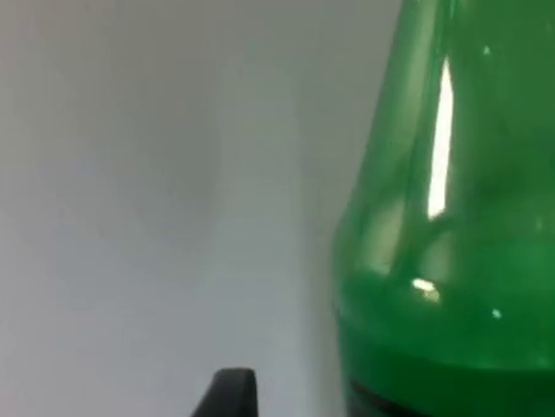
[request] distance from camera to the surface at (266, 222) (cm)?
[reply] around 15.9 cm
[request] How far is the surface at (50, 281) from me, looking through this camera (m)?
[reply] around 0.160 m
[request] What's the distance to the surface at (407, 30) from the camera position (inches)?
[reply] around 6.0 in
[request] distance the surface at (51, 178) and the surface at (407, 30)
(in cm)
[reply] around 7.7 cm
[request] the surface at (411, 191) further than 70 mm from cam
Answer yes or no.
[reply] yes
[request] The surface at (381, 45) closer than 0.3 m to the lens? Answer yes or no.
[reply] yes
